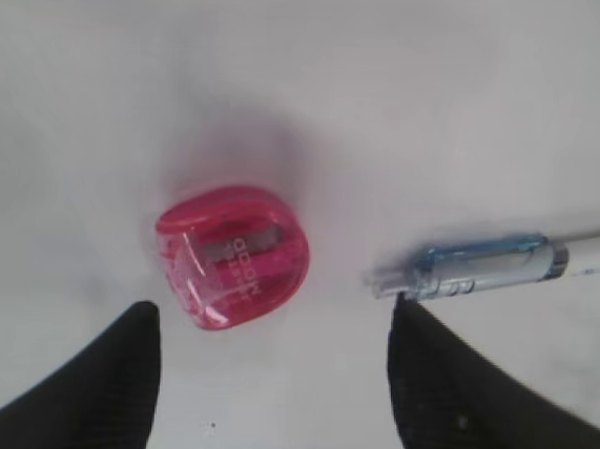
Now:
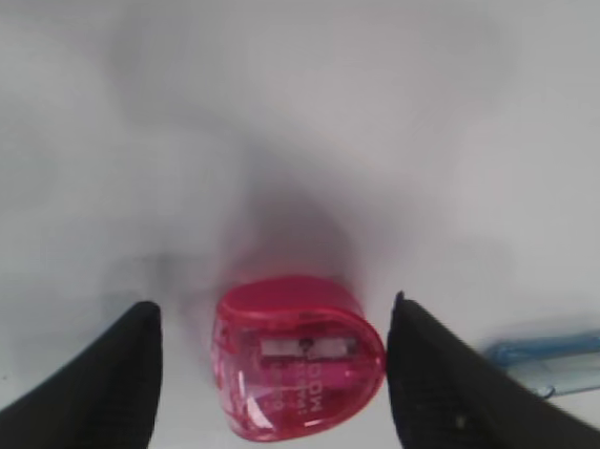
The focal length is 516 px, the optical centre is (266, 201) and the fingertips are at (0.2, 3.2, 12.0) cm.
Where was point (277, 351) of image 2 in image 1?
[216, 251]
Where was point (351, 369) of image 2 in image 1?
[281, 254]
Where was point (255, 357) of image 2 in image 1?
[199, 257]
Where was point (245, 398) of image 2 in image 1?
[197, 296]
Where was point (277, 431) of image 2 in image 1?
[229, 319]
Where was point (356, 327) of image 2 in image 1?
[282, 221]
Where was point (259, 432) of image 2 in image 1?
[214, 322]
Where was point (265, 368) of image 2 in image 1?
[208, 267]
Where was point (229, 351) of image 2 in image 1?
[177, 259]
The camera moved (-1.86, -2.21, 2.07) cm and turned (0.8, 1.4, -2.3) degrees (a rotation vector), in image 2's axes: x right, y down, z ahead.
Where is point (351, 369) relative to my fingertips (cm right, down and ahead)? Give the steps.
Same point in image 1: (281, 254)
Lens distortion: small
Without the rotation = (281, 254) rotated by (-0.8, -1.4, 2.3) degrees = (266, 262)
Disparity in y = 262 - 369 = -107 px
Pixels from centre = 262 - 201 = 61 px
Depth = (focal length · move down - pixels from centre · move ahead) / disparity = (516 · (-2.21) - 61 · 2.07) / (-107) = (-1140.36 - 126.27) / (-107) = -1266.63 / (-107) = 11.8 cm
Right of the camera = (x - centre x) · depth / focal length = (351 - 266) · 11.8 / 516 = 1.9 cm
Down from the camera = (y - centre y) · depth / focal length = (369 - 201) · 11.8 / 516 = 3.8 cm
From the fingertips = (right, down, depth) - fingertips = (1.9, 3.8, 11.8) - (0.2, 3.2, 12.0) = (1.7, 0.6, -0.2) cm
If I closed now, would that point be between the fingertips? yes
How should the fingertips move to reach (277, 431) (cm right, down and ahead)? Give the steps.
Same point in image 1: (229, 319)
Lens distortion: small
Without the rotation = (229, 319) rotated by (-0.8, -1.4, 2.3) degrees = (211, 325)
Disparity in y = 325 - 431 = -106 px
Pixels from centre = 325 - 201 = 124 px
Depth = (focal length · move down - pixels from centre · move ahead) / disparity = (516 · (-2.21) - 124 · 2.07) / (-106) = (-1140.36 - 256.68) / (-106) = -1397.04 / (-106) = 13.2 cm
Right of the camera = (x - centre x) · depth / focal length = (277 - 266) · 13.2 / 516 = 0.3 cm
Down from the camera = (y - centre y) · depth / focal length = (431 - 201) · 13.2 / 516 = 5.9 cm
From the fingertips = (right, down, depth) - fingertips = (0.3, 5.9, 13.2) - (0.2, 3.2, 12.0) = (0.1, 2.7, 1.2) cm
If I closed now, would that point be between the fingertips? no
